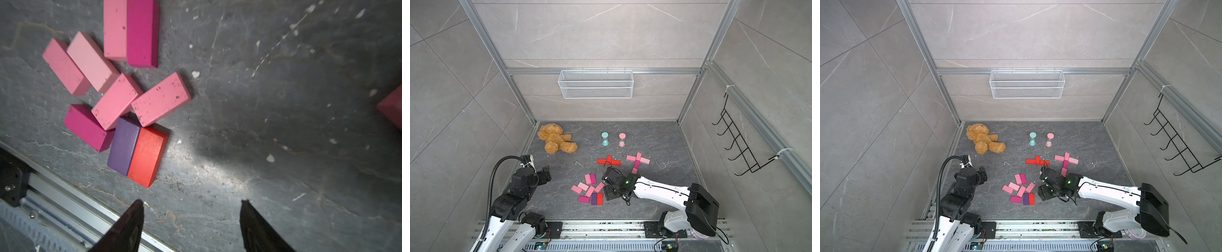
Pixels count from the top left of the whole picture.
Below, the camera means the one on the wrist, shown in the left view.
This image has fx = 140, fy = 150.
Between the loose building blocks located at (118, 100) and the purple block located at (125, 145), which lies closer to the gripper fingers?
the purple block

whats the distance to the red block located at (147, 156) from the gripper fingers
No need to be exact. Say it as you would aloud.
eighty-three millimetres

